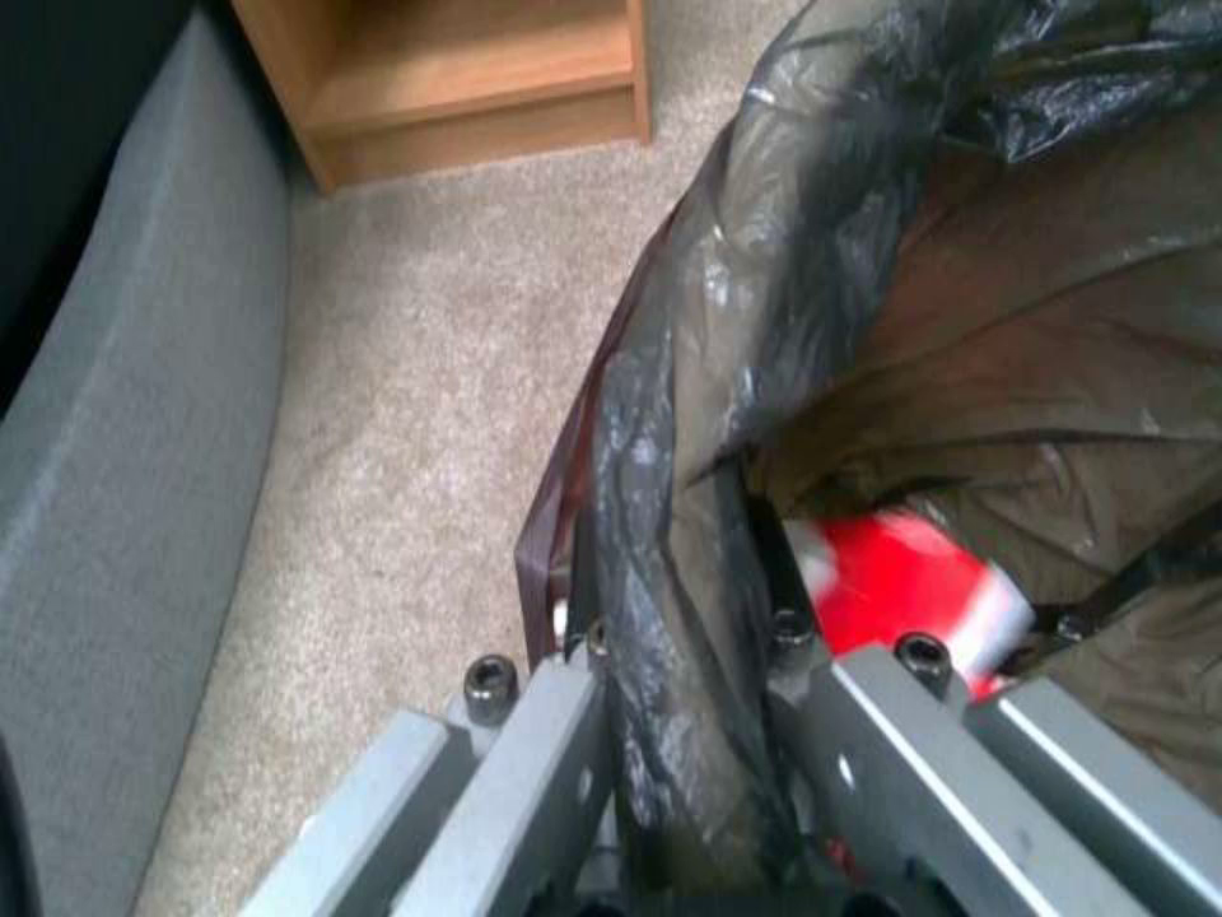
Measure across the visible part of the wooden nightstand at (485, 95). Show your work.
Actual size ≈ 39.2 cm
Edge pixels: (276, 95), (648, 95)
Size in the image = 648 − 276 = 372 px
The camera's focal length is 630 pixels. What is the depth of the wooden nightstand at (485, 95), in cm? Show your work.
Distance = focal length × actual size / size in the image = 630 × 39.2 / 372 = 66.4 cm
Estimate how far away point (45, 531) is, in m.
0.365
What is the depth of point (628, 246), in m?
0.645
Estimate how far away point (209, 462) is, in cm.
50.0
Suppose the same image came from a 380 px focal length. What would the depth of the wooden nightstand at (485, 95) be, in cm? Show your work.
Distance = focal length × actual size / size in the image = 380 × 39.2 / 372 = 40.0 cm
